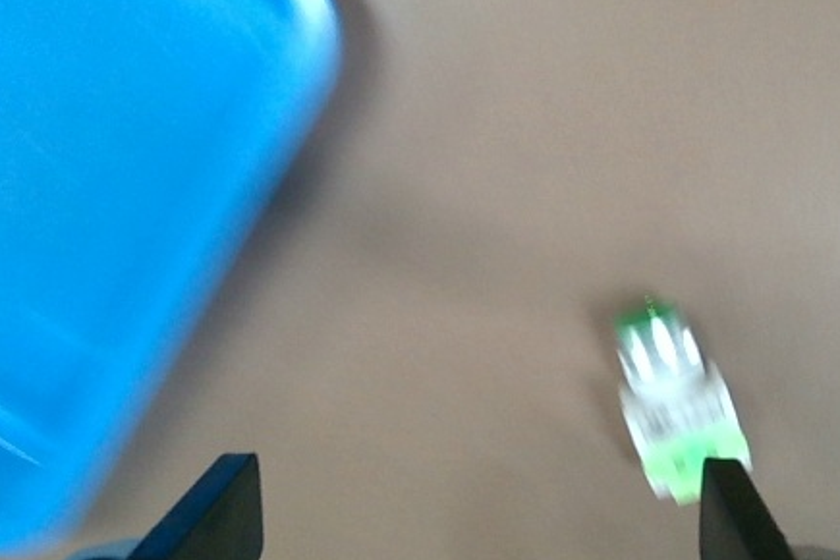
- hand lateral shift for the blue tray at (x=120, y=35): Left: 0.145 m
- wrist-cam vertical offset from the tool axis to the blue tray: Up: 0.120 m
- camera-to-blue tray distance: 0.284 m
